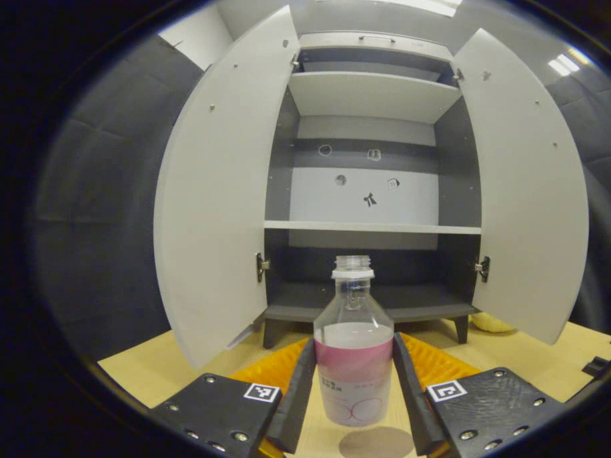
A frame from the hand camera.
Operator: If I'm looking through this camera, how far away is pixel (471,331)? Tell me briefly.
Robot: Around 40.4 centimetres.
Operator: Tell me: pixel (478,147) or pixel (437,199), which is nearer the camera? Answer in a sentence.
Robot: The closer one is pixel (478,147).
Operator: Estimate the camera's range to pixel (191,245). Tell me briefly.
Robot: 22.5 centimetres from the camera.
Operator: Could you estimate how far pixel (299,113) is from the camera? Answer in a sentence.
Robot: I'd estimate 68.9 centimetres.
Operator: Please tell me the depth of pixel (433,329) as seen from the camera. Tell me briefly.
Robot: Looks like 47.3 centimetres.
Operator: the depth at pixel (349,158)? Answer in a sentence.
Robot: I'd say 70.1 centimetres.
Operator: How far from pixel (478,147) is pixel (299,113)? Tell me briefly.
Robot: Roughly 61.6 centimetres in a straight line.
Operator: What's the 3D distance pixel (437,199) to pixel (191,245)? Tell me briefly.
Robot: Estimated: 75.4 centimetres.
